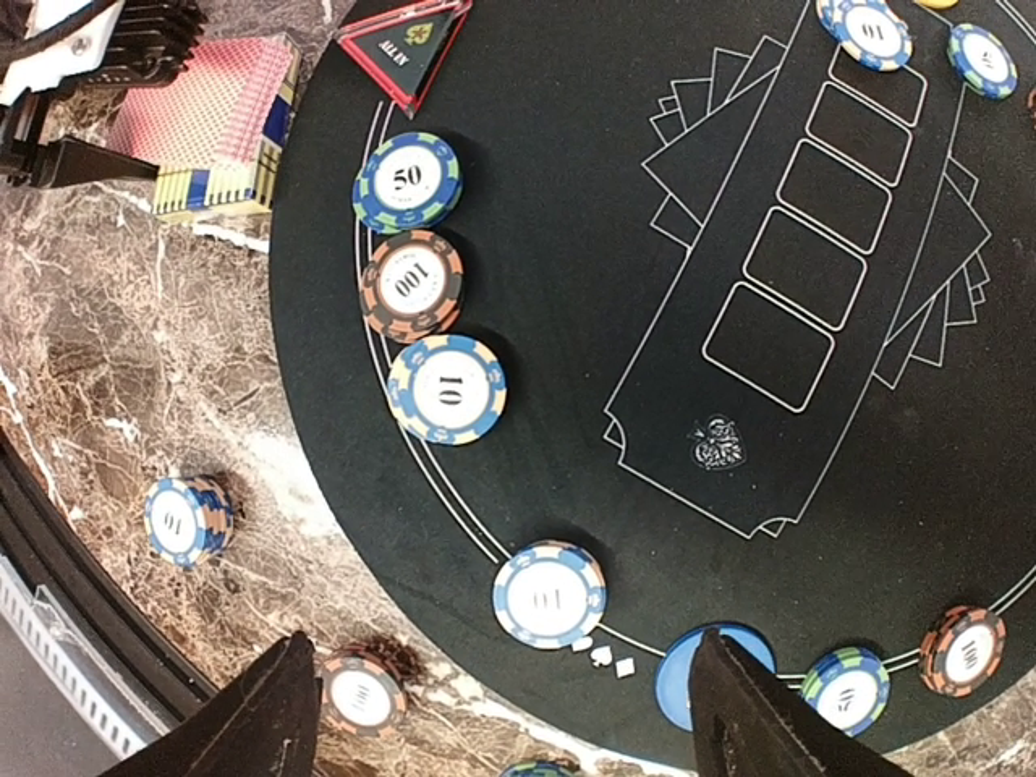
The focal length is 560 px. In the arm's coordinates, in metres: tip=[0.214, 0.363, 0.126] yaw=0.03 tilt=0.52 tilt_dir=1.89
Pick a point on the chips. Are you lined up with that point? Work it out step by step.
Chips: at (445, 390)
Spot straight below the gripper: (550, 551)
Error right in the picture ≈ -0.038 m
Error up in the picture ≈ 0.057 m
Picture right, in the arm's axes = (cos(yaw), sin(yaw)) = (cos(0.03), sin(0.03)) = (1.000, 0.030)
Picture up, in the arm's axes = (-sin(yaw), cos(yaw)) = (-0.030, 1.000)
Move = error right * picture right + error up * picture up = -0.038 * (1.000, 0.030) + 0.057 * (-0.030, 1.000) = (-0.040, 0.056) m
Target = tip + move = (0.214, 0.363) + (-0.040, 0.056) = (0.174, 0.419) m
Distance to move = sqrt((-0.040)^2 + 0.056^2) = 0.069 m
Lined up (within 0.02 m)? 0.069 >= 0.02, so no
